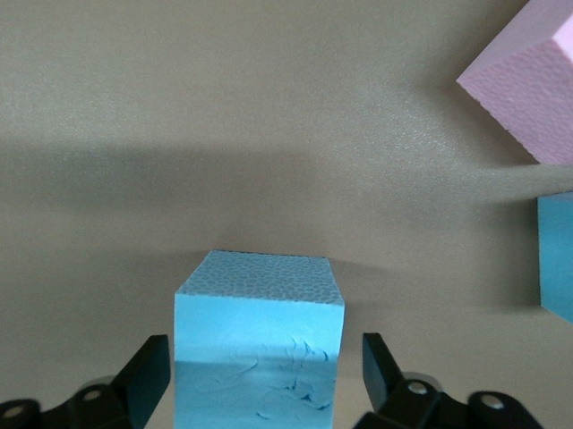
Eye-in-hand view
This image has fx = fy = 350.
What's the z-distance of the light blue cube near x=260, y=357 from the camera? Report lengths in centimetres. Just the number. 12.2
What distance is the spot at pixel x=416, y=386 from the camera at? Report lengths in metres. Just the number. 0.105
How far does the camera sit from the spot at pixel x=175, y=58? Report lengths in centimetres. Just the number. 16.0
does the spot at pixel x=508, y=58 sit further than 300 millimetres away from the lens No
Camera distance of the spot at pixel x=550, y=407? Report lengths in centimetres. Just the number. 19.0
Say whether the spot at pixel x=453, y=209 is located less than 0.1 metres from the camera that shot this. No
